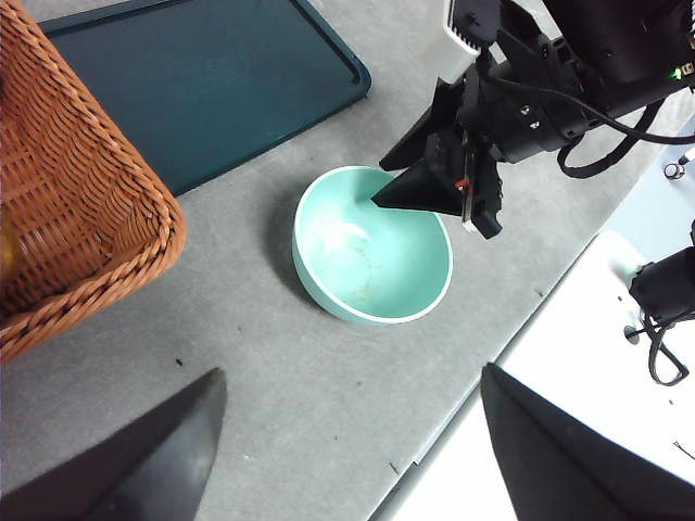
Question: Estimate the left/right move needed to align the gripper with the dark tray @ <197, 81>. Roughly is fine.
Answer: Left 5 in

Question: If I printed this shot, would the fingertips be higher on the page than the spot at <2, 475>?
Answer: Yes

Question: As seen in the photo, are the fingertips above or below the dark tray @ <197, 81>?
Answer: Below

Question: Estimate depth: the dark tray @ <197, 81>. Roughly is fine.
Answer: 16 in

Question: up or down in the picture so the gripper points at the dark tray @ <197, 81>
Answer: Up

